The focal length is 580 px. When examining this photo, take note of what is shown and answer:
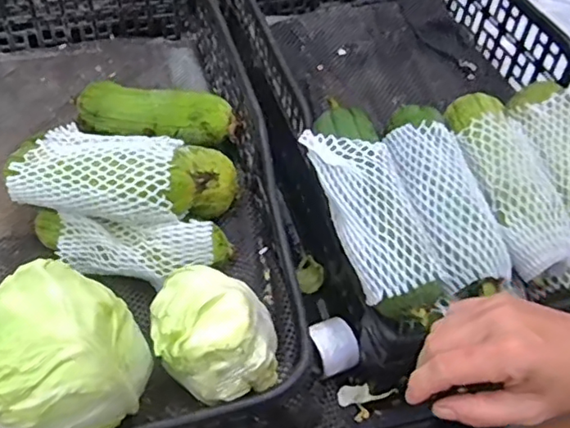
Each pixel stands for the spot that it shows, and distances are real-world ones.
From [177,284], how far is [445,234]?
0.24 meters

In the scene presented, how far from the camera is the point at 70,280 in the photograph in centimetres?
43.0

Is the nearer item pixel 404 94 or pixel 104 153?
pixel 104 153

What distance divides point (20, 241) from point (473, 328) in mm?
470

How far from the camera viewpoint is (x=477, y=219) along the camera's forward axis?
549 millimetres

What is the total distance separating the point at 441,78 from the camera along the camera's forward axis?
82.1 centimetres

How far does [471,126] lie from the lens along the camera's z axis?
0.62 m

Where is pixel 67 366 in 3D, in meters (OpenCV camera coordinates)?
(-0.150, 0.105, 0.391)

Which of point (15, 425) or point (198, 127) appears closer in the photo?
point (15, 425)

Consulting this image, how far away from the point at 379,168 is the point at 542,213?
6.01 inches

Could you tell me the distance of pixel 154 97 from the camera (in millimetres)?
688

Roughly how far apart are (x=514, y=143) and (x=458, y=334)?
0.29m

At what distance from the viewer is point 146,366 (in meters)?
0.46

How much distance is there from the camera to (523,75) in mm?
795

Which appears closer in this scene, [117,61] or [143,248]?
[143,248]

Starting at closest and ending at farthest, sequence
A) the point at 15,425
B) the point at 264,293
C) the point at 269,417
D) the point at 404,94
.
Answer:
the point at 15,425
the point at 269,417
the point at 264,293
the point at 404,94

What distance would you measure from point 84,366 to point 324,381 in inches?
10.81

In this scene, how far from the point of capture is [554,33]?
0.71 metres

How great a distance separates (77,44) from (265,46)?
31.9 cm

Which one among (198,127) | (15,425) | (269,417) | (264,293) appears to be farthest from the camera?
(198,127)

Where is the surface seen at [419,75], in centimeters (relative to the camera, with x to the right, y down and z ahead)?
(18.3, -19.1, 82.4)

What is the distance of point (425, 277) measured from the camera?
0.51 metres

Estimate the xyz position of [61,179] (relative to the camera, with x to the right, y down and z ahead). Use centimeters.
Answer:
(-20.9, -3.2, 52.4)
